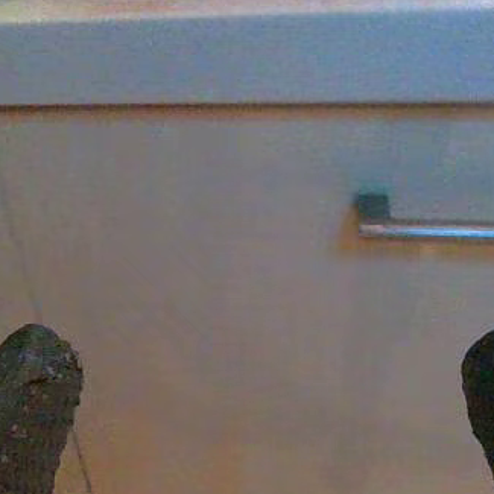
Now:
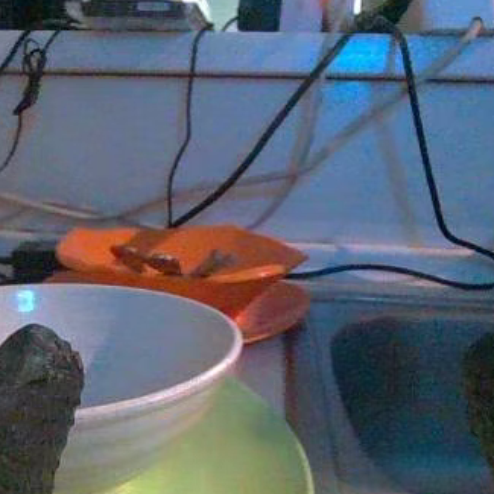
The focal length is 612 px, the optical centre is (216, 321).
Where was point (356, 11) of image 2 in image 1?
out of view
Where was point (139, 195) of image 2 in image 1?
out of view
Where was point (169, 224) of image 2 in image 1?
out of view
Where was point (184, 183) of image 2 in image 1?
out of view
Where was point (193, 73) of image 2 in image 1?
out of view
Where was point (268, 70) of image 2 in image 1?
out of view
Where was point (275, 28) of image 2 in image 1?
out of view
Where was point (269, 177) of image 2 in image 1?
out of view
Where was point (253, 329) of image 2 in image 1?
out of view
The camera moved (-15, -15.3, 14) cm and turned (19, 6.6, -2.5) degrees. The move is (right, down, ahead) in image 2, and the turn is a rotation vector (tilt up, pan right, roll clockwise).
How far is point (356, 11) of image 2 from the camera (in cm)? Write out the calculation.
Match in image 1: out of view, so can't triangulate
Estimated depth: about 55.9 cm
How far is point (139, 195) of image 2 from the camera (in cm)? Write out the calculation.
Match in image 1: out of view, so can't triangulate
Estimated depth: about 61.6 cm
